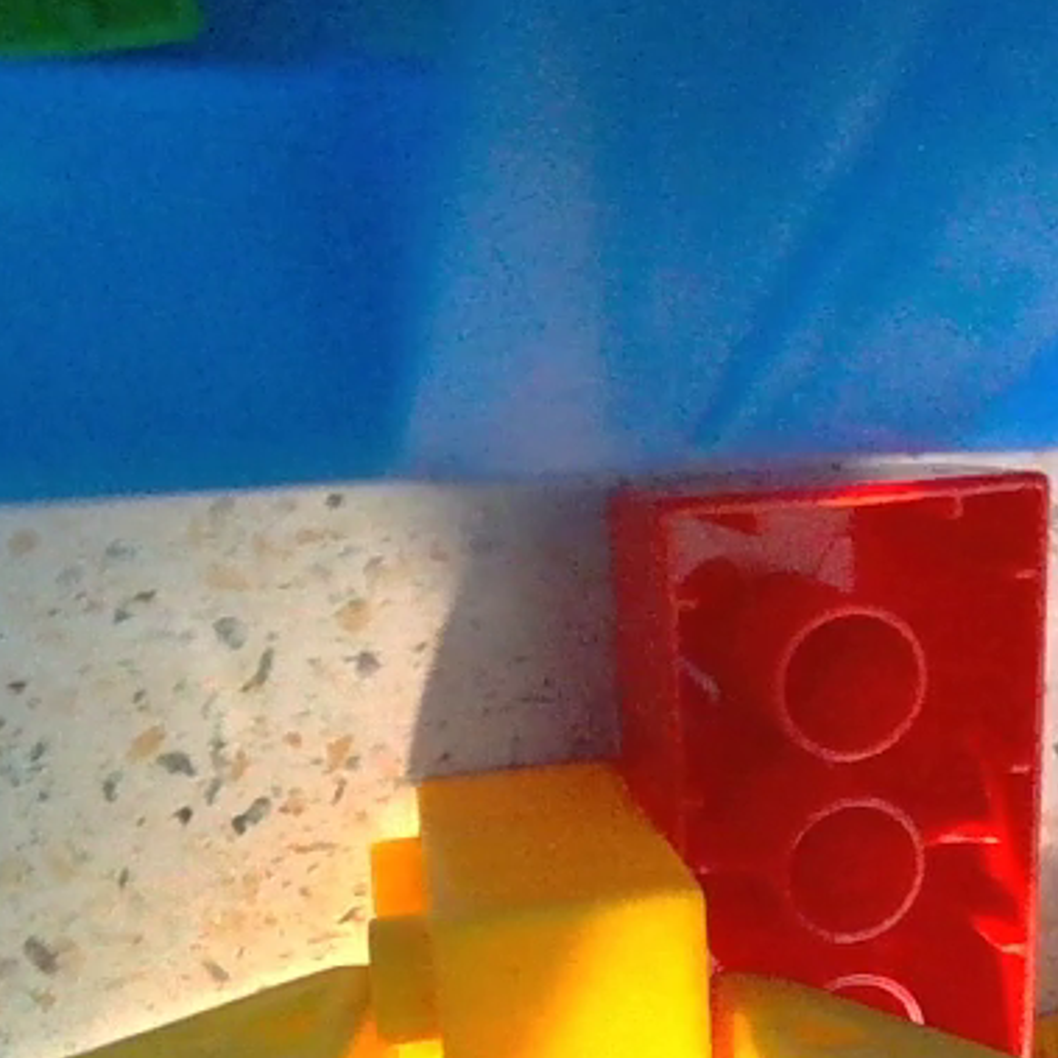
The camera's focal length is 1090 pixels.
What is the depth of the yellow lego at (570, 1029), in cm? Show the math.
Real size ≈ 2.3 cm
Opposite edges: (385, 1041), (709, 1021)
Size in the image = √((709 - 385)² + (1041 - 1021)²) = 325 px
Distance from the camera = focal length · real size / size in the image = 1090 · 2.3 / 325 = 7.7 cm
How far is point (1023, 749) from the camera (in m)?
0.093
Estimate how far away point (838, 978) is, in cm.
9.3
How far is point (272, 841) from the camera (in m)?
0.100
